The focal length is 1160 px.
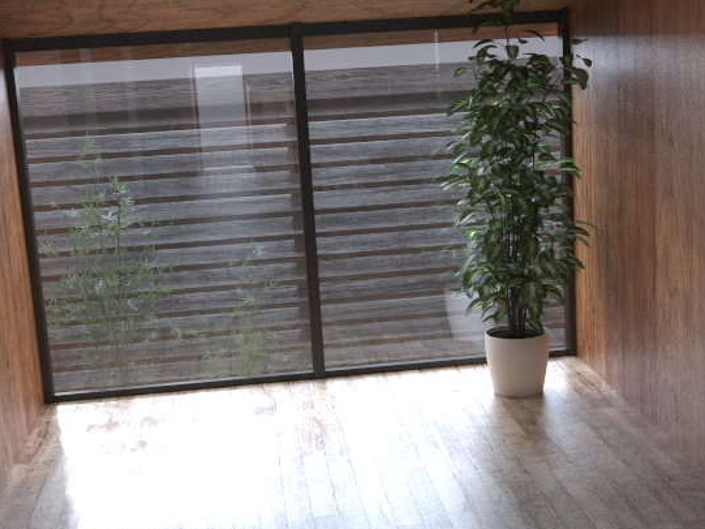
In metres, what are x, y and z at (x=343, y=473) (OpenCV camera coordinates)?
(-0.03, 0.73, 4.02)

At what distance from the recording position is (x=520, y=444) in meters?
4.18

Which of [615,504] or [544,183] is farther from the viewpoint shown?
[544,183]

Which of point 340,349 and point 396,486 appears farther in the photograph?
point 340,349

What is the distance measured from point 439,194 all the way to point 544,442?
4.45ft

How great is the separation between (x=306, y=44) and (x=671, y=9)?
5.48 ft

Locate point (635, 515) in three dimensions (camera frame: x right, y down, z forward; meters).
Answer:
(0.87, 0.77, 3.52)

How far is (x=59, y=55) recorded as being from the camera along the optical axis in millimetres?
4823

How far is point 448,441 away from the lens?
427 centimetres

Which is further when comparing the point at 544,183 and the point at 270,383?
the point at 270,383

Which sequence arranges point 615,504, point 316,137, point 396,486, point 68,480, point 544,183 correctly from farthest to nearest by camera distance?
point 316,137 > point 544,183 > point 68,480 > point 396,486 > point 615,504

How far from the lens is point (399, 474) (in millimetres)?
3974

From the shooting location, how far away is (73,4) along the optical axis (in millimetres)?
4589

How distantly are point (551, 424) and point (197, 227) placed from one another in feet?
5.72

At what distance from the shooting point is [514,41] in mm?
5011

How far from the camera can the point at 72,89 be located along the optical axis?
4.86 metres

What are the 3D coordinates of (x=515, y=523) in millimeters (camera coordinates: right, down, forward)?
(500, 793, 3522)

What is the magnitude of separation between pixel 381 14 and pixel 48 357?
6.74 feet

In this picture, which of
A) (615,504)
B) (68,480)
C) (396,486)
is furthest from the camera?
(68,480)

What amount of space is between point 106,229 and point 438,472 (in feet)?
6.20

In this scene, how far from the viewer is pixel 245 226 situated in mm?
5035

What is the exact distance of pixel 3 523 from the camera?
3.79 metres

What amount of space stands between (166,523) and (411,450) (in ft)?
3.17
